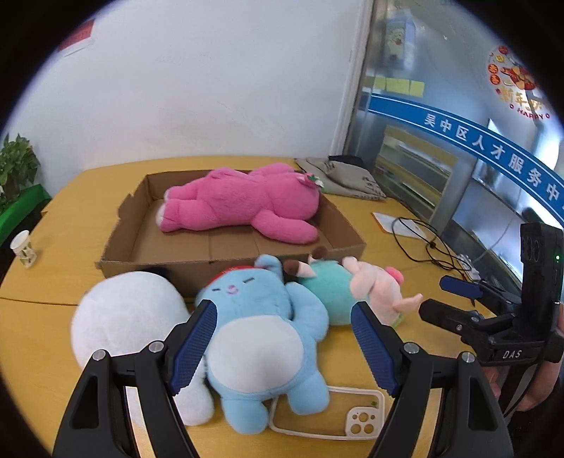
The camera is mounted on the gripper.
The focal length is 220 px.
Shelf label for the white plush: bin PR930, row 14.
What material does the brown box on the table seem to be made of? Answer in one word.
Cardboard
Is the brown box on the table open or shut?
Open at the top
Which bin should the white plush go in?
The white plush should go in bin PR930.
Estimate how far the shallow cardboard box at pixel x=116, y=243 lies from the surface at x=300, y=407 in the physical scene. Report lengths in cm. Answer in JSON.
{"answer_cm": 36}
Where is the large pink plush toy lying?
It is lying in the open brown box on the table.
